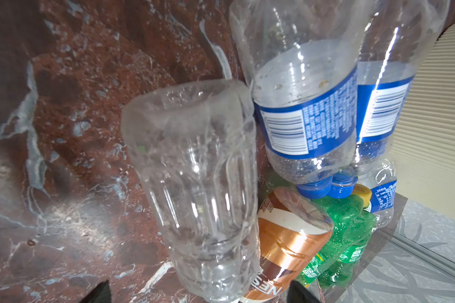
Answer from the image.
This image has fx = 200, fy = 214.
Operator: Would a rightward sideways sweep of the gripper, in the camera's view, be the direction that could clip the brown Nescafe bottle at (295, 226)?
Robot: yes
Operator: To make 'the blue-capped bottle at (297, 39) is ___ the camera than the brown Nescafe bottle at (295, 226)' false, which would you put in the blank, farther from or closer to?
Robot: farther from
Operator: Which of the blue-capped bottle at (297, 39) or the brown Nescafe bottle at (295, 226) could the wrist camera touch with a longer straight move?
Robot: the brown Nescafe bottle
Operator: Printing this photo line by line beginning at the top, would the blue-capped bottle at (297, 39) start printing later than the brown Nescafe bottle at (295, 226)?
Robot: no
